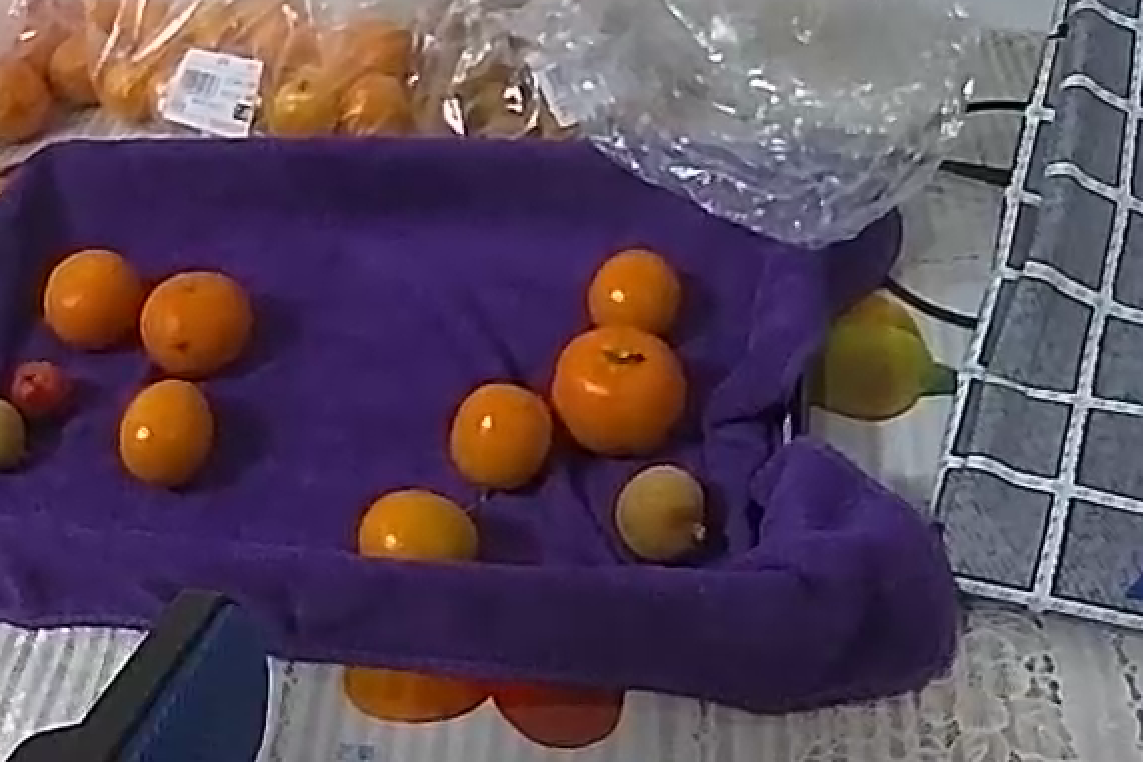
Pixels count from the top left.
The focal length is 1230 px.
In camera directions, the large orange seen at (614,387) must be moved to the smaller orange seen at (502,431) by 3.4 centimeters left, 1.3 centimeters down and 0.7 centimeters back.
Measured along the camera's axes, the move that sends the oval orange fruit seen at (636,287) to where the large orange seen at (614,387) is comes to 0.4 centimeters left, 3.0 centimeters down and 4.7 centimeters back.
